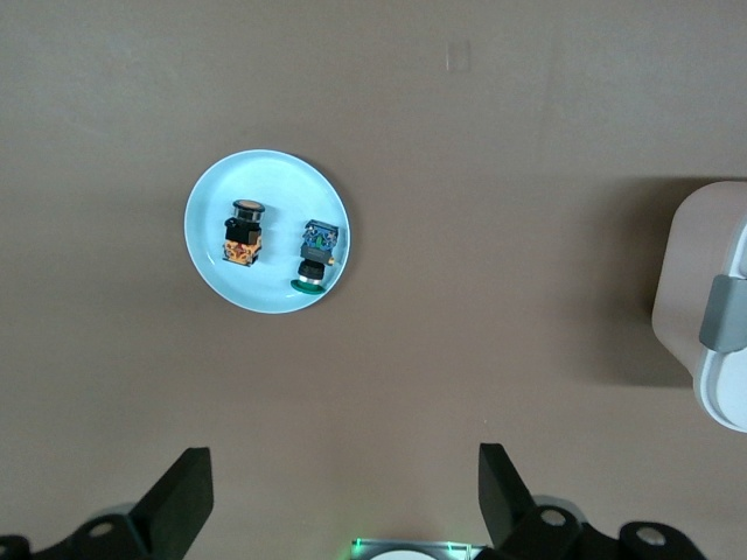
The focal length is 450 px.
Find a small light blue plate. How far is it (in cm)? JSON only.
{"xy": [277, 176], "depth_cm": 49.5}
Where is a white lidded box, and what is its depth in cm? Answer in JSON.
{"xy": [705, 292], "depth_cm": 39.2}
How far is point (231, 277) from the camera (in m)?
0.53
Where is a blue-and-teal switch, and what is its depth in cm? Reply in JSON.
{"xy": [316, 253], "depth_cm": 49.4}
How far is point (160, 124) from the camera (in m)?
0.49
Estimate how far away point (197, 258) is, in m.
0.52
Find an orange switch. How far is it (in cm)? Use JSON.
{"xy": [243, 233], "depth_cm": 48.8}
